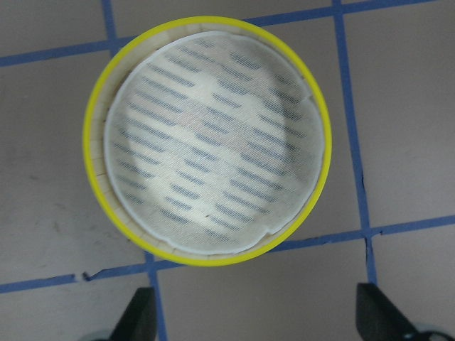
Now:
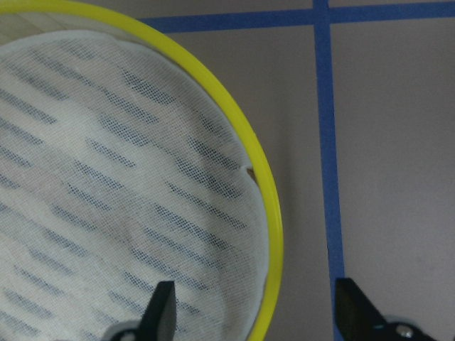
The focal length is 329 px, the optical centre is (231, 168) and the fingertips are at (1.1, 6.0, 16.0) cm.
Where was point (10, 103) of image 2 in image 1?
[168, 76]
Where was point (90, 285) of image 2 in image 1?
[220, 176]
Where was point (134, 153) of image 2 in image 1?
[239, 99]
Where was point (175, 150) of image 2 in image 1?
[263, 95]
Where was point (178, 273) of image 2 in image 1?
[269, 166]
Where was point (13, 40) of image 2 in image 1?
[173, 41]
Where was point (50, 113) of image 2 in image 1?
[191, 80]
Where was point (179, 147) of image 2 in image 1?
[265, 93]
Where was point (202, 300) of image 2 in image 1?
[283, 179]
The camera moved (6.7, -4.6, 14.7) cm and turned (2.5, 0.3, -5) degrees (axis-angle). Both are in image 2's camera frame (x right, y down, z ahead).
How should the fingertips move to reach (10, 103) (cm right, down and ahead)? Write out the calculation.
Match in image 1: (168, 76)
Lens distortion: small
Without the rotation = (168, 76) rotated by (-2.5, -0.3, 5) degrees = (175, 86)
Shift in x = 175 − 10 = 165 px
Pixels from centre = 175 − 231 = -56 px
Depth = (focal length × move right − pixels from centre × move ahead) ÷ shift = (329 × 6.7 − (-56) × 14.7) ÷ 165 = (2204.3 − (-823.2)) ÷ 165 = 3027.5 ÷ 165 = 18.3 cm
Right of the camera = (x − centre x) × depth ÷ focal length = (10 − 231) × 18.3 ÷ 329 = -12.3 cm
Down from the camera = (y − centre y) × depth ÷ focal length = (103 − 168) × 18.3 ÷ 329 = -3.6 cm
From the fingertips = (right, down, depth) − fingertips = (-12.3, -3.6, 18.3) − (1.1, 6.0, 16.0) = (-13.4, -9.6, 2.3) cm
Between the fingers? no
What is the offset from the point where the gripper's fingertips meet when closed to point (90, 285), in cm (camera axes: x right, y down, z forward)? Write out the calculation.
Match in image 1: (220, 176)
Lens distortion: small
Without the rotation = (220, 176) rotated by (-2.5, -0.3, 5) degrees = (217, 189)
Shift in x = 217 − 90 = 127 px
Pixels from centre = 217 − 231 = -14 px
Depth = (focal length × move right − pixels from centre × move ahead) ÷ shift = (329 × 6.7 − (-14) × 14.7) ÷ 127 = (2204.3 − (-205.8)) ÷ 127 = 2410.1 ÷ 127 = 19.0 cm
Right of the camera = (x − centre x) × depth ÷ focal length = (90 − 231) × 19.0 ÷ 329 = -8.1 cm
Down from the camera = (y − centre y) × depth ÷ focal length = (285 − 168) × 19.0 ÷ 329 = 6.8 cm
From the fingertips = (right, down, depth) − fingertips = (-8.1, 6.8, 19.0) − (1.1, 6.0, 16.0) = (-9.2, 0.8, 3.0) cm
Between the fingers? no
